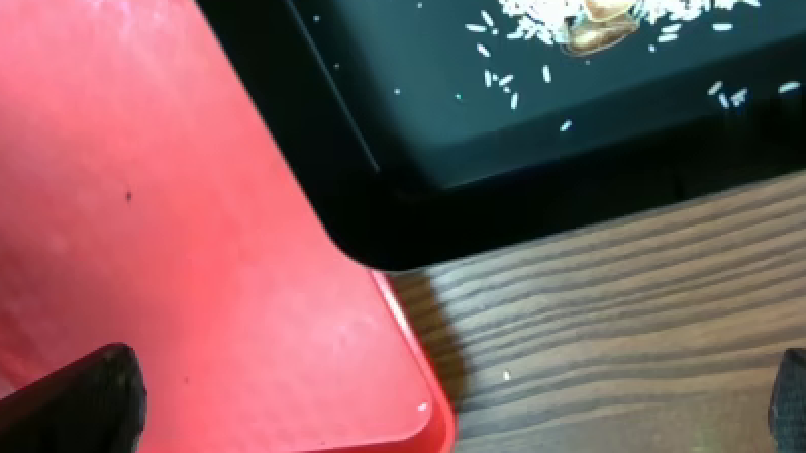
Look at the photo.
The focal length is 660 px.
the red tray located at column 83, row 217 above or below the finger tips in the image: above
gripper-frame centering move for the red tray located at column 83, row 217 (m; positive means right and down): [-0.188, 0.101]
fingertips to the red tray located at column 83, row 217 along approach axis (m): 0.208
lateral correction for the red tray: left
